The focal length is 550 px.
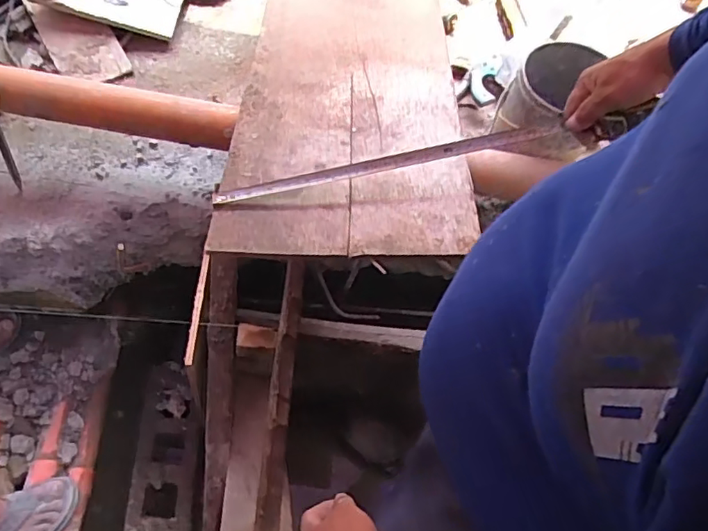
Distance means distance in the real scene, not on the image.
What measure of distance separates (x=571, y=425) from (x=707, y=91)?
6.01 inches

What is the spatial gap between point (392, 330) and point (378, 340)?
0.036 metres

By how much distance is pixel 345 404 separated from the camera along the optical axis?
4.332ft

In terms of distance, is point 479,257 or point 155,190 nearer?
point 479,257

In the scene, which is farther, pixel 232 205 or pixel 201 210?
pixel 201 210

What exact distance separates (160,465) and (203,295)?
50.5cm

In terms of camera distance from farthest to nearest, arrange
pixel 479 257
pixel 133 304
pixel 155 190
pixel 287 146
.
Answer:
pixel 133 304 → pixel 155 190 → pixel 287 146 → pixel 479 257

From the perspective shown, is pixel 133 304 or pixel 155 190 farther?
pixel 133 304

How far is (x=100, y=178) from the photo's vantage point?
99.9 centimetres

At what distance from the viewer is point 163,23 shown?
1.173 metres

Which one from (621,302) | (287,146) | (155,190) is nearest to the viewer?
(621,302)

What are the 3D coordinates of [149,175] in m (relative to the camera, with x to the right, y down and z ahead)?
(-0.395, -0.174, 1.021)

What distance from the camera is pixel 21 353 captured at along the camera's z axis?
3.615 feet

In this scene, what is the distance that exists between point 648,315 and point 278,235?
1.703 ft

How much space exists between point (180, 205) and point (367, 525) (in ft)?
2.253

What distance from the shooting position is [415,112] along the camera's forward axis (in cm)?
83.0

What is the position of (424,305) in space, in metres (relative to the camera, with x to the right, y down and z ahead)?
(0.146, 0.085, 1.206)

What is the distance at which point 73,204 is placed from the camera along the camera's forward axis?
967mm

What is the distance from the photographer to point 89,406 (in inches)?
43.66

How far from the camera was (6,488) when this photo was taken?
102.2cm

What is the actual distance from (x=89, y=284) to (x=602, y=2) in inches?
54.45

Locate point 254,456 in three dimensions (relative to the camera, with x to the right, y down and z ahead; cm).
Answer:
(-18.0, 34.3, 97.2)

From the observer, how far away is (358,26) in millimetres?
999
